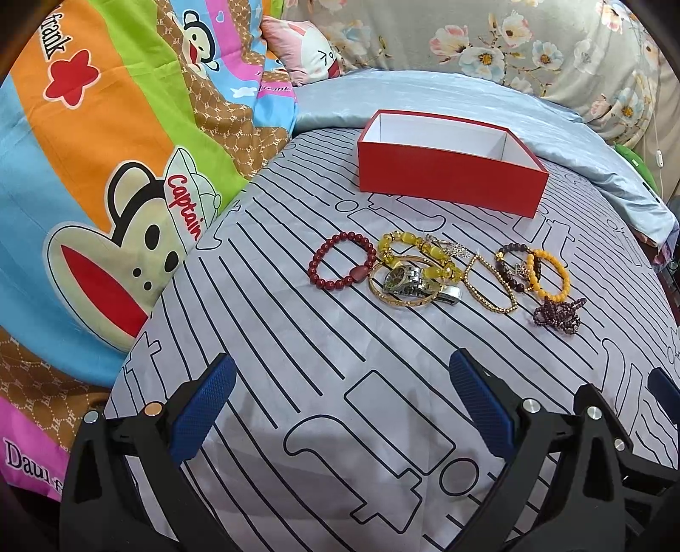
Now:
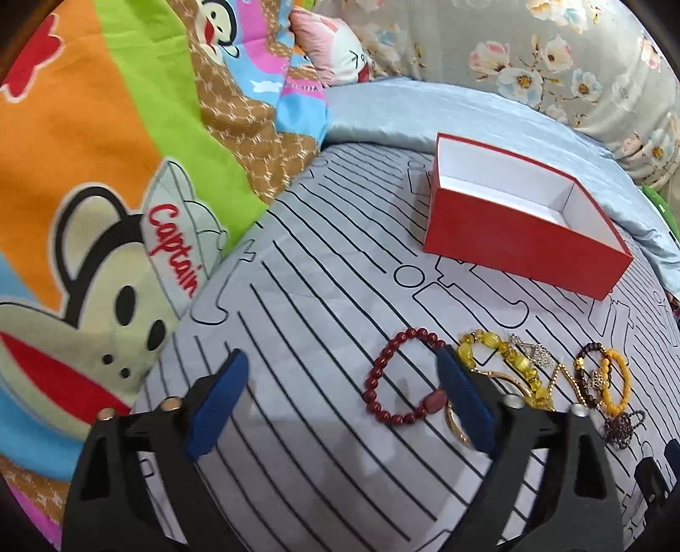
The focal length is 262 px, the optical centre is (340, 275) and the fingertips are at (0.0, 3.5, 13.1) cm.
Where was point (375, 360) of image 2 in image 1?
[316, 251]
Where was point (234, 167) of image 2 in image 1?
[223, 155]
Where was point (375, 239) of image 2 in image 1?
[324, 188]
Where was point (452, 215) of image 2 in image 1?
[373, 159]
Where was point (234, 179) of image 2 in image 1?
[224, 163]
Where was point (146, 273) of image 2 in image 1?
[166, 219]
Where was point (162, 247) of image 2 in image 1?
[176, 202]
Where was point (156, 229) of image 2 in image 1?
[173, 190]
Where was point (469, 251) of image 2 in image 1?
[395, 186]
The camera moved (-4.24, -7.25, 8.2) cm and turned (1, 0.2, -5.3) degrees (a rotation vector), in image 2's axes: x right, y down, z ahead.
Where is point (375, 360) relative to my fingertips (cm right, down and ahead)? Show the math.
In image 1: (316, 251)
Lens distortion: small
Corrected for the turn = (316, 251) rotated by (-1, -0.2, 5.3) degrees = (317, 253)
Parallax in y = 253 - 360 = -107 px
Pixels from centre = 253 - 275 = -22 px
Depth = (focal length · move down - pixels from centre · move ahead) / parallax = (262 · (-7.25) - (-22) · 8.2) / (-107) = (-1899.5 - (-180.4)) / (-107) = -1719.1 / (-107) = 16.1 cm
Right of the camera ≈ 2.3 cm
Down from the camera ≈ 5.5 cm
Offset = (right, down, depth) - fingertips = (2.3, 5.5, 16.1) - (0.0, 3.5, 13.1) = (2.3, 2.0, 3.0) cm
Would the fingertips close on that exact spot? no
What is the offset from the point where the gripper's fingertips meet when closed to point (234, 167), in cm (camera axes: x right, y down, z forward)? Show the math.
In image 1: (223, 155)
Lens distortion: too large to triangulate
Depth ≈ 27.5 cm
Right of the camera ≈ -12.6 cm
Down from the camera ≈ -12.9 cm
Offset = (right, down, depth) - fingertips = (-12.6, -12.9, 27.5) - (0.0, 3.5, 13.1) = (-12.6, -16.4, 14.4) cm
Would the fingertips close on that exact spot? no
